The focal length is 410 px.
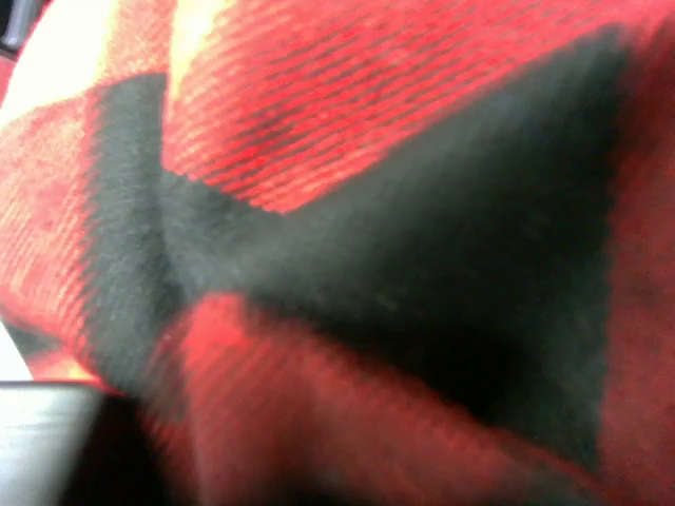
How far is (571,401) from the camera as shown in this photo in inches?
1.29

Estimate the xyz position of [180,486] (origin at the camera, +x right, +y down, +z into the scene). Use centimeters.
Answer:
(-1.8, 2.6, 4.7)

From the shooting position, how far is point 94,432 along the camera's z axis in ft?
0.110

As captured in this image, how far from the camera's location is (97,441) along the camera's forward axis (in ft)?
0.110

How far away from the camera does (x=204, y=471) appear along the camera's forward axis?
0.151 ft

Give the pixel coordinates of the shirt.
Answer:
(369, 211)

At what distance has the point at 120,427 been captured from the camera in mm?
34

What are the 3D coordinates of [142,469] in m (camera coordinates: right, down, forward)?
(-0.019, 0.020, 0.039)

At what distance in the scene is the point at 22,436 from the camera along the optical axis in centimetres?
3.2

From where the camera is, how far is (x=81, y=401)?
0.033 m

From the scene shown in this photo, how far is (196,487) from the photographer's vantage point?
46 millimetres
